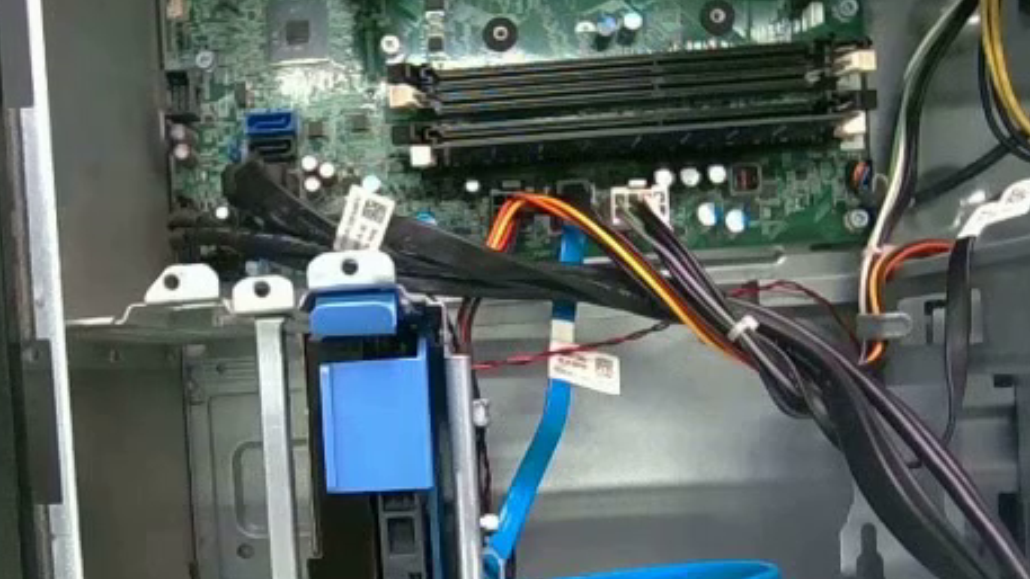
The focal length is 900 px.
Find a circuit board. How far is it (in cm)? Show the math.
Position in the image: (267, 34)
Edge pixels: (165, 42), (862, 42)
Apparent size = 862 - 165 = 697 px
Actual size: about 24.1 cm
Depth = focal length * actual size / apparent size = 900 * 24.1 / 697 = 31.1 cm
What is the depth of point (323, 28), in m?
0.317
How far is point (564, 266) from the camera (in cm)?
26.5
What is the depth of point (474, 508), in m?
0.190
